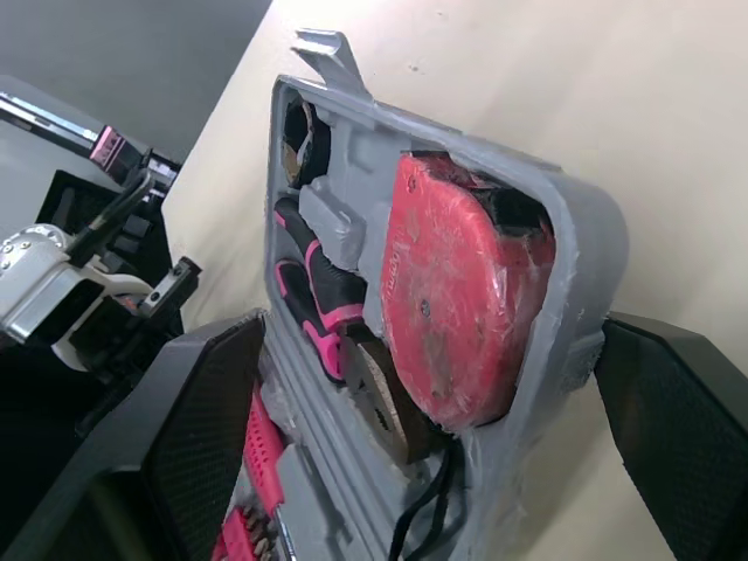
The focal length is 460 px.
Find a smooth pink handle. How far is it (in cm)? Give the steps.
Pixel: (263, 447)
Edge pixels: (262, 402), (264, 508)
Apparent span = √((264 - 262)² + (508 - 402)²) = 106 px
Physical span ≈ 5.2 cm
Depth = focal length × physical span / apparent span = 460 × 5.2 / 106 = 22.6 cm
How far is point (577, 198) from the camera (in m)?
0.075
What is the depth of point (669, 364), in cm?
7.0
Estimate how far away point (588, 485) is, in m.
0.116
